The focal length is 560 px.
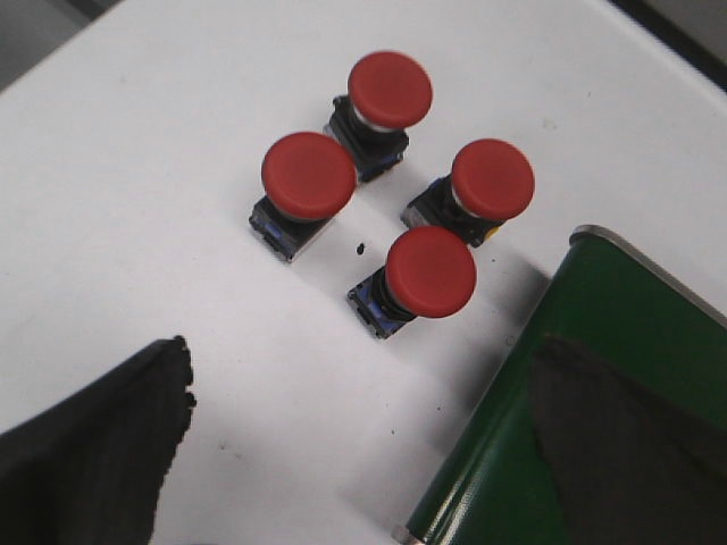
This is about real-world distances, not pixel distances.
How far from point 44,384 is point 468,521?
0.191 m

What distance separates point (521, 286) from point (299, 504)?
16.3 centimetres

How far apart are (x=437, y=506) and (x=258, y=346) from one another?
0.372 feet

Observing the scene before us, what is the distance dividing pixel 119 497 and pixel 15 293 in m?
0.216

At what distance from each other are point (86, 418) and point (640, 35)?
16.47 inches

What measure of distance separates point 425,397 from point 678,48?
0.306 meters

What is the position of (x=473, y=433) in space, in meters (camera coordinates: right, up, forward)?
(0.043, -0.074, 0.223)

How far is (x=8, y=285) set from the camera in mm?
258

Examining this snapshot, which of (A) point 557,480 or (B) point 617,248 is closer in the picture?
(A) point 557,480

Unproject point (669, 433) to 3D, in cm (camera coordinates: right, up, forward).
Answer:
(4.1, -2.5, 7.5)

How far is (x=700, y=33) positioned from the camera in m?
0.377

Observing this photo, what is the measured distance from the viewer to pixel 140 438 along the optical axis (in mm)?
89

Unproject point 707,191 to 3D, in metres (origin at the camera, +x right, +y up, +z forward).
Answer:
(0.220, 0.036, 0.361)

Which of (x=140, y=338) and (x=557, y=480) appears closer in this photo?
(x=557, y=480)

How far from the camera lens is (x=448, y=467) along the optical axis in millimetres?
220

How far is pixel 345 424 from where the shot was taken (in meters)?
0.274

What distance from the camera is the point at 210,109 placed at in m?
0.303

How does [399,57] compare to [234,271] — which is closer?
[399,57]

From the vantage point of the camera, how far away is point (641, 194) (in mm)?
349

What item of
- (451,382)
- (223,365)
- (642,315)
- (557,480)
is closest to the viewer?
(557,480)

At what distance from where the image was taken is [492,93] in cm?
34.6

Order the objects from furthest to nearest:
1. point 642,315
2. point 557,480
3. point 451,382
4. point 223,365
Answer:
point 451,382
point 223,365
point 642,315
point 557,480

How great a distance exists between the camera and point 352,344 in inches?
11.24
